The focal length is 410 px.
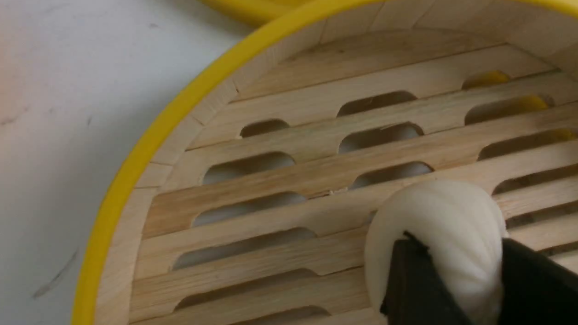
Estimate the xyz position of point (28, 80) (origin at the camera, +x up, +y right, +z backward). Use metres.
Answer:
(0.036, -0.113, -0.182)

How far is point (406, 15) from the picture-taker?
5.66 inches

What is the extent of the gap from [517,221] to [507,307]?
6.4cm

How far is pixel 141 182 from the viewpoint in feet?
0.437

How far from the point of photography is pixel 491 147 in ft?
0.528

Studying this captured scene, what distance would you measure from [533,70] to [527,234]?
0.063 m

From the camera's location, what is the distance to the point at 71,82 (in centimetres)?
18.4

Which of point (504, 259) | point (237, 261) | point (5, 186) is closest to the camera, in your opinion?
point (504, 259)

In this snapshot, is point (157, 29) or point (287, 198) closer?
point (287, 198)

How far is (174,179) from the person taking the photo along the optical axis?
14.8 cm

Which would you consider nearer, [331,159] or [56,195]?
[331,159]

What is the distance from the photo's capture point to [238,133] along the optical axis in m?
0.154

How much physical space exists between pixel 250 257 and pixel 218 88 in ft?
0.196

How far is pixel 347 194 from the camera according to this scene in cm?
15.2

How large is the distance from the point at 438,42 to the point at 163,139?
109 mm

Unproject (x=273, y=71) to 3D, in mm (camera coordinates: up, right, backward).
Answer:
(35, -6, -159)

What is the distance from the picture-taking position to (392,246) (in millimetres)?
119

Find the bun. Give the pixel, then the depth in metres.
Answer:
(437, 211), 0.109 metres
